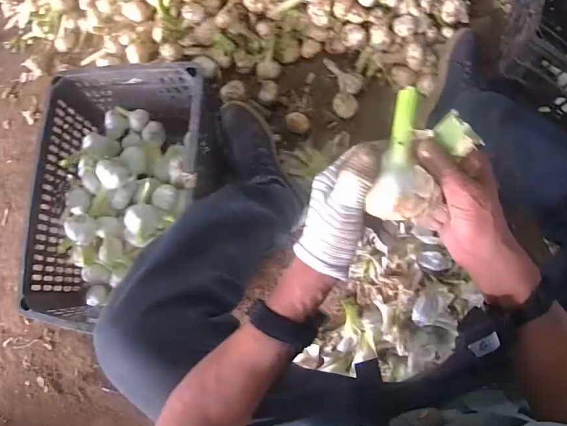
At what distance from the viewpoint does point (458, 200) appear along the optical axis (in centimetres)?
32.0

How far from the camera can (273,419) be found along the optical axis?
1.388ft

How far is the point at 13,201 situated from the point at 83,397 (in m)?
0.497

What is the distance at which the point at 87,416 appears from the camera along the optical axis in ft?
2.435

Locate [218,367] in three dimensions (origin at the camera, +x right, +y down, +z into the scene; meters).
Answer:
(-0.054, 0.140, 0.342)

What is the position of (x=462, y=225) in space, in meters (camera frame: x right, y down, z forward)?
(0.156, 0.016, 0.327)

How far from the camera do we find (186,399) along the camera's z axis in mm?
333

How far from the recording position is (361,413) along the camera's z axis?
0.422 m

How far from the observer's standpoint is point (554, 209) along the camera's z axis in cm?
51.6

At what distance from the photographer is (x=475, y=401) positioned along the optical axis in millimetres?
426

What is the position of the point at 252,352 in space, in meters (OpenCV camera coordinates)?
(-0.024, 0.124, 0.345)

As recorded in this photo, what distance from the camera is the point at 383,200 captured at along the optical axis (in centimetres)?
32.8

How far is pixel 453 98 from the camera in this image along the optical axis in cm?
70.6

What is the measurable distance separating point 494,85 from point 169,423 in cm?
86.5

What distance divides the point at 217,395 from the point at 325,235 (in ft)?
0.559
